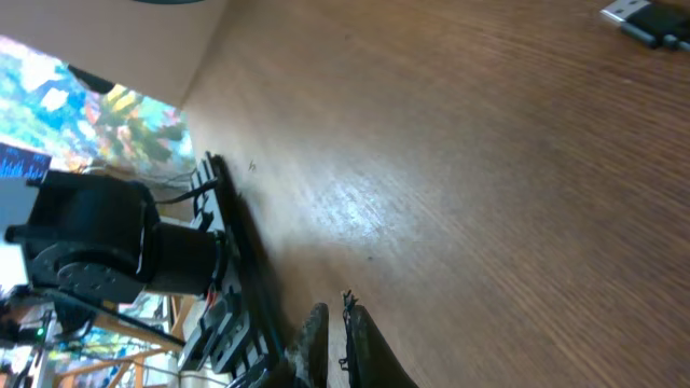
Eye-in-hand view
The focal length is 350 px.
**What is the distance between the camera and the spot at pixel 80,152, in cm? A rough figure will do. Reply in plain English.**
About 199 centimetres from the camera.

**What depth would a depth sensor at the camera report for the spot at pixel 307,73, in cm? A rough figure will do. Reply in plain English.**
It's 37 centimetres away.

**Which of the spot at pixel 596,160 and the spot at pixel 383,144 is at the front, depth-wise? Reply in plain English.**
I'd say the spot at pixel 596,160.

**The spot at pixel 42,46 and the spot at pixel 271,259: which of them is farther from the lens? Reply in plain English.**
Farther: the spot at pixel 42,46

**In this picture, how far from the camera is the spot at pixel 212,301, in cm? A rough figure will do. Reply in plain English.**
32 centimetres or so.

